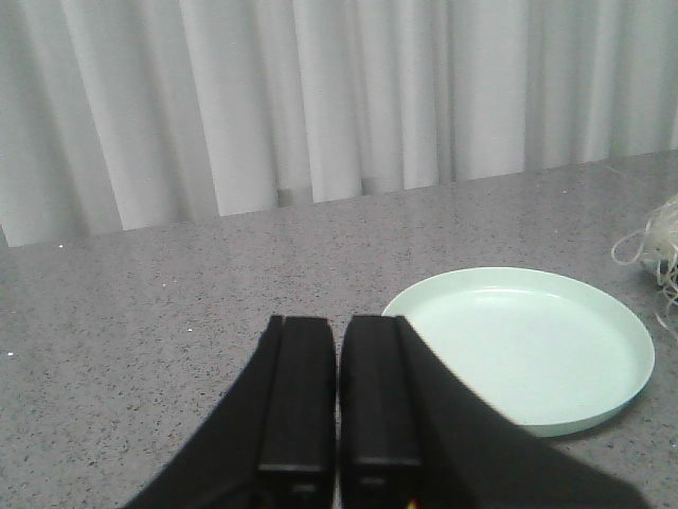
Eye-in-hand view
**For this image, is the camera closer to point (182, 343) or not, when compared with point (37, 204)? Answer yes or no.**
Yes

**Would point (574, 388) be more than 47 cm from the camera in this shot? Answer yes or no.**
No

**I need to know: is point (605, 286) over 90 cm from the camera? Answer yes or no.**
No

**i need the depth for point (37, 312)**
51.9 cm

